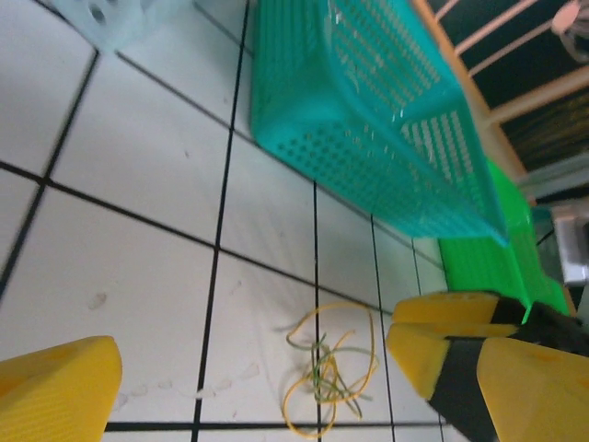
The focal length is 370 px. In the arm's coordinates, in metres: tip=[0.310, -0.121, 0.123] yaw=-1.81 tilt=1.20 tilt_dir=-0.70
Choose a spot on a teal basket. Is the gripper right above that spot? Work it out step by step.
Teal basket: pixel (359, 103)
Spot straight below the gripper: (103, 386)
Offset right in the picture ≈ 0.059 m
Offset up in the picture ≈ 0.144 m
Picture right, in the arm's axes = (cos(yaw), sin(yaw)) = (cos(-1.81), sin(-1.81)) = (-0.237, -0.972)
Picture up, in the arm's axes = (-sin(yaw), cos(yaw)) = (0.972, -0.237)
Move = offset right · picture right + offset up · picture up = 0.059 · (-0.237, -0.972) + 0.144 · (0.972, -0.237) = (0.126, -0.091) m
Target = tip + move = (0.310, -0.121) + (0.126, -0.091) = (0.436, -0.212) m
Length of the move = √(0.126² + (-0.091)²) = 0.155 m
Lined up (within 0.02 m)? 0.155 ≥ 0.02, so no
